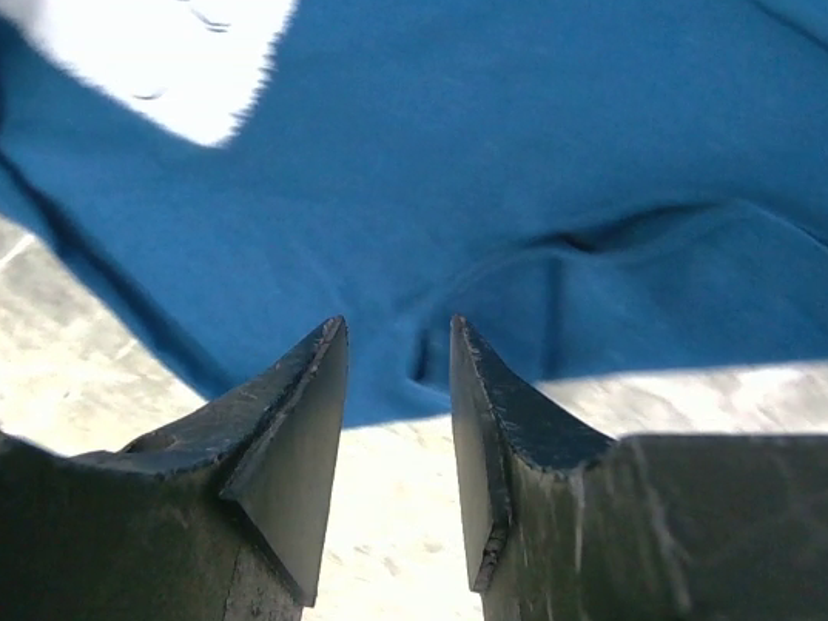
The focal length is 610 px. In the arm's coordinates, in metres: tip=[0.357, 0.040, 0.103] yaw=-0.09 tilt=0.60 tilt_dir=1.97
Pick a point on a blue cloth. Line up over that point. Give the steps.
Blue cloth: pixel (588, 122)
Where the gripper would land: (477, 231)
Gap right in the picture: about 0.037 m
Gap up in the picture: about 0.040 m
Picture right, in the arm's axes = (cos(yaw), sin(yaw)) = (cos(-0.09), sin(-0.09)) = (0.996, -0.090)
Picture up, in the arm's axes = (-sin(yaw), cos(yaw)) = (0.090, 0.996)
Move = gap right * picture right + gap up * picture up = 0.037 * (0.996, -0.090) + 0.040 * (0.090, 0.996) = (0.040, 0.037) m
Goal = tip + move = (0.357, 0.040) + (0.040, 0.037) = (0.397, 0.077) m
Length of the move = sqrt(0.040^2 + 0.037^2) = 0.054 m
Lined up before moving (within 0.02 m)? 0.054 >= 0.02, so no
